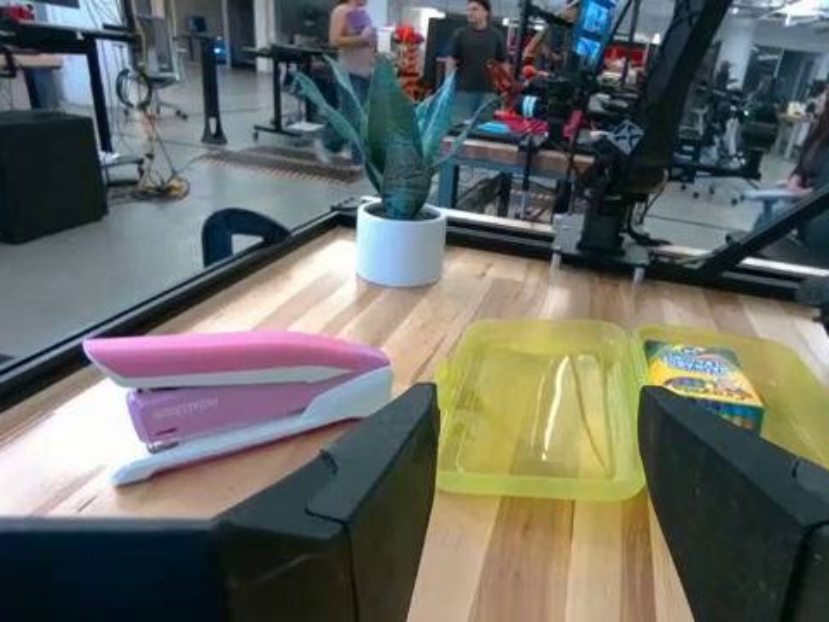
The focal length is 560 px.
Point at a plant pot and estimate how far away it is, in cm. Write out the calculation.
Position in the image: (399, 244)
Edge pixels: (357, 242), (443, 248)
Span in the image = √((443 - 357)² + (248 - 242)²) = 86 px
True span ≈ 9.2 cm
Distance from the camera = focal length · true span / span in the image = 560 · 9.2 / 86 = 59.9 cm
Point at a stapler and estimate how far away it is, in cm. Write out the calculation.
Position in the image: (230, 389)
Edge pixels: (129, 407), (376, 350)
Span in the image = √((376 - 129)² + (407 - 350)²) = 253 px
True span ≈ 14.2 cm
Distance from the camera = focal length · true span / span in the image = 560 · 14.2 / 253 = 31.4 cm
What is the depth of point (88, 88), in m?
3.432
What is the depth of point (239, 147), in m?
4.741
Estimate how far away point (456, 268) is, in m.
0.679
